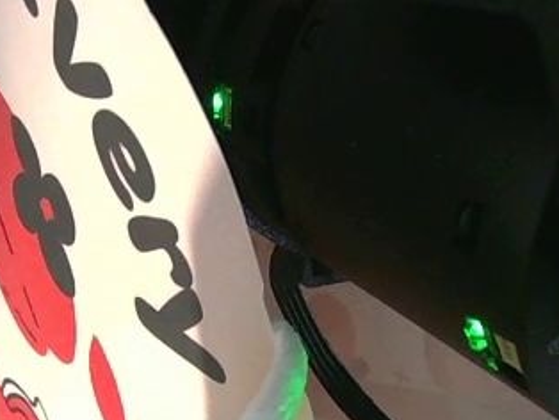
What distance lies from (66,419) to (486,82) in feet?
0.436

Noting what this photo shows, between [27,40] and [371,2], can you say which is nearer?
[371,2]

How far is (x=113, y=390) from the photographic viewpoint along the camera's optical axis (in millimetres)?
135

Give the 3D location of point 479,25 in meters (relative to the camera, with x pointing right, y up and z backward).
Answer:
(0.019, 0.017, -0.068)

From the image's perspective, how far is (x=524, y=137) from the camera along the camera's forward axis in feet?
0.209

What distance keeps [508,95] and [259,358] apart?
0.047 m

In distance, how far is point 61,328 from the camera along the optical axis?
0.147 m

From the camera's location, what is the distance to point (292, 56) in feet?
0.317

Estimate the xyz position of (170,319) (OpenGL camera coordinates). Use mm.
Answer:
(-17, -17, -108)

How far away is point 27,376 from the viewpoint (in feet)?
0.583

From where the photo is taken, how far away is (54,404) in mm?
166

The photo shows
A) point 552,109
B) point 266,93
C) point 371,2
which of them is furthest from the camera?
point 266,93

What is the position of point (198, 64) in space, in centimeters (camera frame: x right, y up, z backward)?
(-1.3, 2.4, -11.7)

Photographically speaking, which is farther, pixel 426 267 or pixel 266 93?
pixel 266 93

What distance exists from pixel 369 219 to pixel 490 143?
0.066 ft

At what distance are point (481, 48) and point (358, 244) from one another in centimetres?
2.9

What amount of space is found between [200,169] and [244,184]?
2.0 centimetres

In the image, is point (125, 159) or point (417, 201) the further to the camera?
point (125, 159)

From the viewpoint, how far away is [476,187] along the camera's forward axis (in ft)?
0.225

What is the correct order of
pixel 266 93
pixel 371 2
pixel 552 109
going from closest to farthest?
pixel 552 109, pixel 371 2, pixel 266 93

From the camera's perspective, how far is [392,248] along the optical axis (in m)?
0.081

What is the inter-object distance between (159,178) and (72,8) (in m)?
0.028

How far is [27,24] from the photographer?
114 mm
